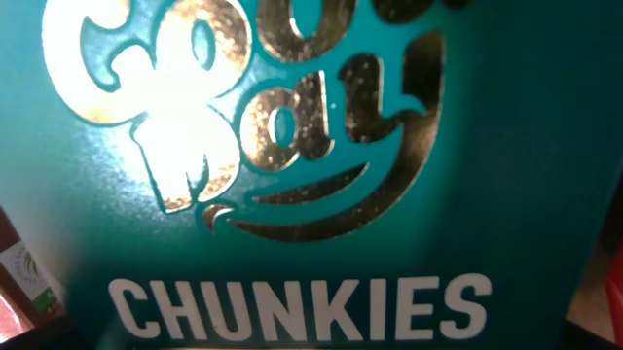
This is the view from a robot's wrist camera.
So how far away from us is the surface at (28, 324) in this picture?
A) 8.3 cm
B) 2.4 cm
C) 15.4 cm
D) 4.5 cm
A
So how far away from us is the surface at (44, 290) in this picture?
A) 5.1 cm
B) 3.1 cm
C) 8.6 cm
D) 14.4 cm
C
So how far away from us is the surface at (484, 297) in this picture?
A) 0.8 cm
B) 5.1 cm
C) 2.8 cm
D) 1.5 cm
B
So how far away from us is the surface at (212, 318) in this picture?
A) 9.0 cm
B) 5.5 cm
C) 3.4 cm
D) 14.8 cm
B
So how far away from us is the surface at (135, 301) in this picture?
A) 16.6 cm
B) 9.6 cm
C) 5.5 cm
C
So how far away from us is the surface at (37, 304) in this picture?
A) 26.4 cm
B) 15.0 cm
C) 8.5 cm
C
